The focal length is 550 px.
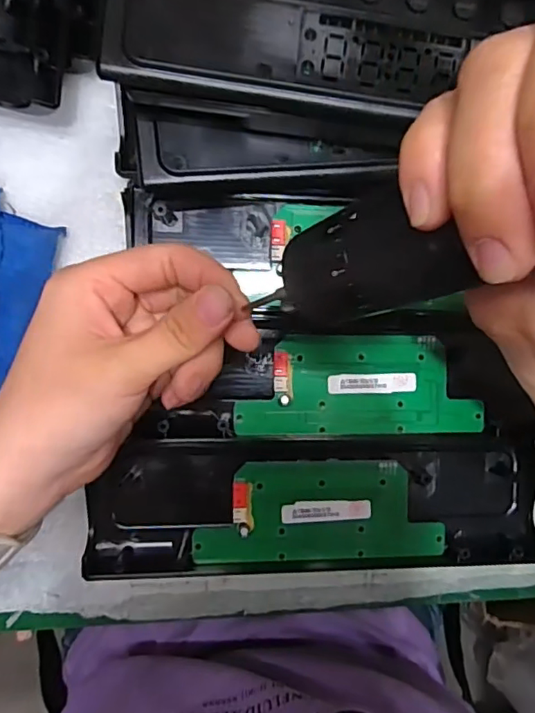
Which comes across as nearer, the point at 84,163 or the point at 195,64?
the point at 195,64

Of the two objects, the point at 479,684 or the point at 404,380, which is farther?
the point at 479,684

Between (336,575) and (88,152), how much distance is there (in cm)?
27.0

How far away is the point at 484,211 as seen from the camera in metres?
0.11

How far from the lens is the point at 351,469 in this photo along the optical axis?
0.964 feet

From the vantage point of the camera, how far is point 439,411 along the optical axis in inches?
11.70

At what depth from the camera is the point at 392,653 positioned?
383mm

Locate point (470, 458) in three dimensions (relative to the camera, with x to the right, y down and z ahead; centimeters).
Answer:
(11.8, 5.9, 30.5)

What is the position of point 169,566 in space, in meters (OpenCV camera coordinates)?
(-0.051, 0.111, 0.285)

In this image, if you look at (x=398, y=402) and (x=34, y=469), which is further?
(x=398, y=402)

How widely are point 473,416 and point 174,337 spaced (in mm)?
176

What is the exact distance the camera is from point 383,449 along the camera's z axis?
11.84 inches

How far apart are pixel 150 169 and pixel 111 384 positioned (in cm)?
11.4

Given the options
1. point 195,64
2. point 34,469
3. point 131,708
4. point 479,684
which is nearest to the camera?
point 34,469

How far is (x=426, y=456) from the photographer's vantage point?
300 millimetres

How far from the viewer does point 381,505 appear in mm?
293

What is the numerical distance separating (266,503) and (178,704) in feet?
0.38

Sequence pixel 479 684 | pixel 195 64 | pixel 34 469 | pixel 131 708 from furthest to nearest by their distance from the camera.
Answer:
pixel 479 684
pixel 131 708
pixel 195 64
pixel 34 469

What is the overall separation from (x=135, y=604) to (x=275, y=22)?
11.71 inches

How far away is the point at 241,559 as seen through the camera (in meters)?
0.29

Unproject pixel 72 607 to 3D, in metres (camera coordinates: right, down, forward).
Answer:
(-0.106, 0.138, 0.299)

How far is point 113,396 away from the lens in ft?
0.70
